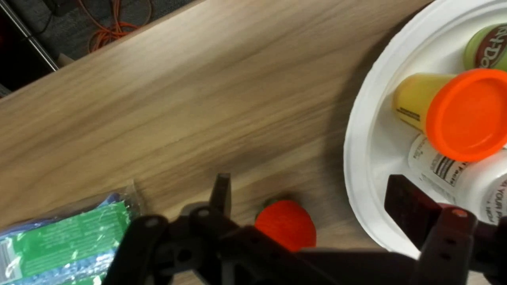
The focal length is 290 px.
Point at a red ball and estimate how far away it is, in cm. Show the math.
Pixel: (284, 222)
Endpoints: (265, 208), (315, 241)
Size in the image = √((315 − 265)² + (241 − 208)²) = 60 px
Actual size ≈ 4.2 cm
Distance = focal length × actual size / size in the image = 290 × 4.2 / 60 = 20.3 cm
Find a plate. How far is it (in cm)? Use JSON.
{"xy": [425, 50], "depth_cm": 19.5}
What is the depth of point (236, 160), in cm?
21.7
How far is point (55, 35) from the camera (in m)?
1.163
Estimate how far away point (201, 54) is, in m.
0.188
